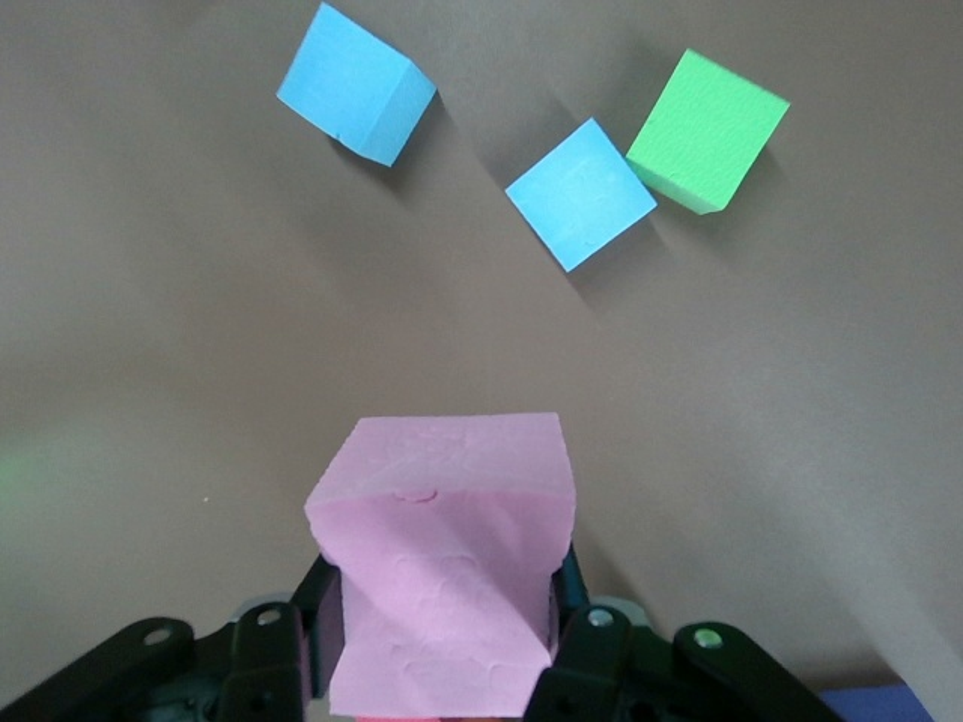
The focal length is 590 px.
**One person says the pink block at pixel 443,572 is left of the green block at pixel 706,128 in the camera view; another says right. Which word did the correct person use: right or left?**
Left

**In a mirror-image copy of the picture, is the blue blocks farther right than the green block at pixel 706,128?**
Yes

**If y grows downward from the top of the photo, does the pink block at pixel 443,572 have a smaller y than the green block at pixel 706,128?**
No

